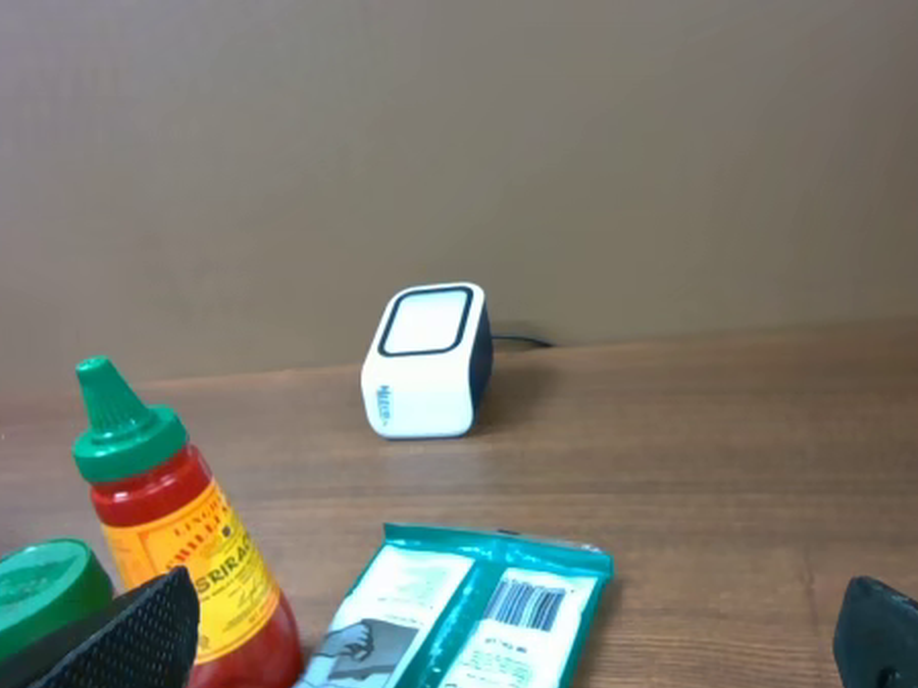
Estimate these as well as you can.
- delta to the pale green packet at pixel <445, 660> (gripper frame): left by 3 cm, down by 17 cm, forward by 14 cm
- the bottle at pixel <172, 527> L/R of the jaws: left
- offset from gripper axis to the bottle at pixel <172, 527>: left by 14 cm, down by 10 cm
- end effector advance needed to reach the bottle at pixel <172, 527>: 14 cm
